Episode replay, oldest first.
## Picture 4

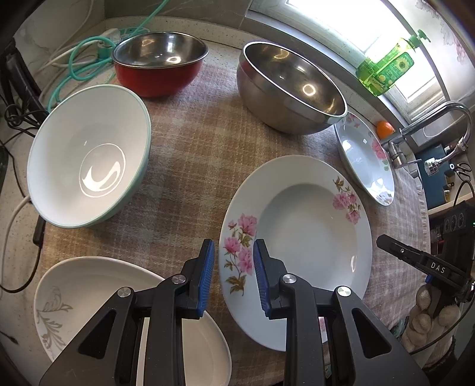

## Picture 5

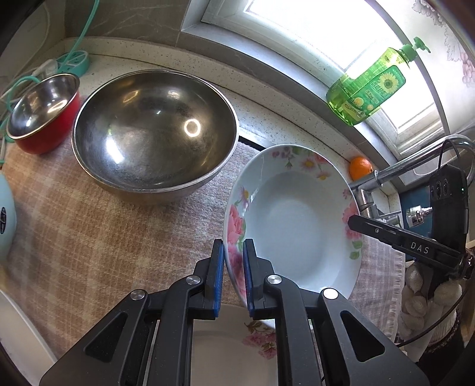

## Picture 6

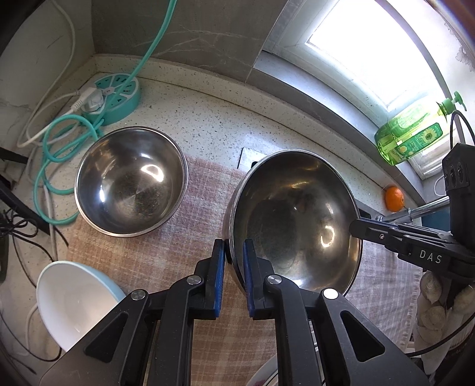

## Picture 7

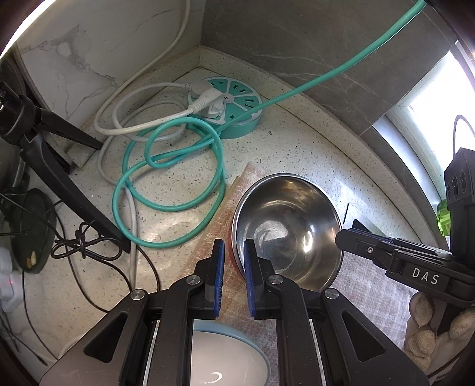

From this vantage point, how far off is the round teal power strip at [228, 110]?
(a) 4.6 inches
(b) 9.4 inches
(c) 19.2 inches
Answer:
b
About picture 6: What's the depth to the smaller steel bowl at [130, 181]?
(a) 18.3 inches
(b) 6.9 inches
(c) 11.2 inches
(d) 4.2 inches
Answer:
b
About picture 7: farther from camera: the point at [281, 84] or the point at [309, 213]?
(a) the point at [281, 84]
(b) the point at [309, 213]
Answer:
a
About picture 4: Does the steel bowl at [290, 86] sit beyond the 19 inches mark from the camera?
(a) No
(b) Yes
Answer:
a
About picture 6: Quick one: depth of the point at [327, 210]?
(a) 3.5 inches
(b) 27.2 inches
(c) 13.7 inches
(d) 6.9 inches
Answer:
d
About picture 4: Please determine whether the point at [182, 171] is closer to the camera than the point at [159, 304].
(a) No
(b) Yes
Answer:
a
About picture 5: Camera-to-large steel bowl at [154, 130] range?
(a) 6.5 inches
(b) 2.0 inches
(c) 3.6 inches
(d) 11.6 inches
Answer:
a
